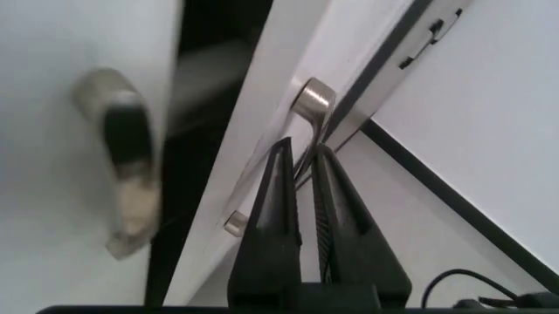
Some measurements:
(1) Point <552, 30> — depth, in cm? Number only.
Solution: 53.9
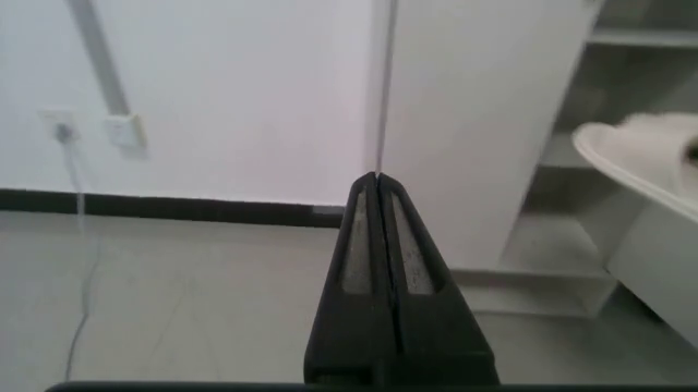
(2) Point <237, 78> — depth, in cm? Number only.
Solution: 60.3
